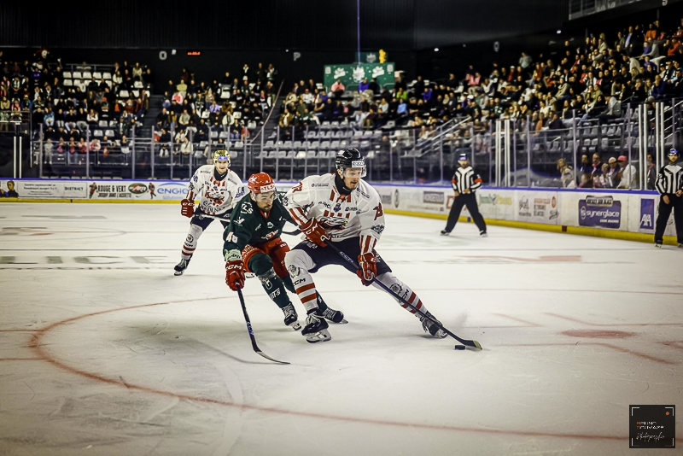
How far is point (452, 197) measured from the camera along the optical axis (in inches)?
749

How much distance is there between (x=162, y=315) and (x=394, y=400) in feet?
9.86

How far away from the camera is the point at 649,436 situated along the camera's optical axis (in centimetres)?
337

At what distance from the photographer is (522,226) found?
16.9m

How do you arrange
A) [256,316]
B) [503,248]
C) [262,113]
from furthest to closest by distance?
[262,113] > [503,248] > [256,316]

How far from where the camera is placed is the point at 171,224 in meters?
16.9

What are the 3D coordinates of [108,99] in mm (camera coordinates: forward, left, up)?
(27219, 8044, 4443)

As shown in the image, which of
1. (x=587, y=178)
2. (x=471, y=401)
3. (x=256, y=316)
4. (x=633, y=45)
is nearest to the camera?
(x=471, y=401)

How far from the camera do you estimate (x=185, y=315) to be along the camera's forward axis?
641 cm

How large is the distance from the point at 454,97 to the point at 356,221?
1940 centimetres

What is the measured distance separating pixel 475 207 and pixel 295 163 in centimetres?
879

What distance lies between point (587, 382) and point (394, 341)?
1489 millimetres

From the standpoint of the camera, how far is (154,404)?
382cm

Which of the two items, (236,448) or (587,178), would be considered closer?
(236,448)

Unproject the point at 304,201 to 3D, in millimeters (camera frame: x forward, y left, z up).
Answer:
(5789, 273, 198)

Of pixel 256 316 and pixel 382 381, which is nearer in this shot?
pixel 382 381

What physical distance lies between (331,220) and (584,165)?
1018cm

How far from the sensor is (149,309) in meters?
6.66

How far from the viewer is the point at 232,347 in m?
5.18

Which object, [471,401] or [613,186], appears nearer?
[471,401]

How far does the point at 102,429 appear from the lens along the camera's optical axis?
343 cm

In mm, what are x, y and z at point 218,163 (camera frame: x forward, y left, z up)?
(9367, 1458, 767)

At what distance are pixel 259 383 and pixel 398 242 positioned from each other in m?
9.50
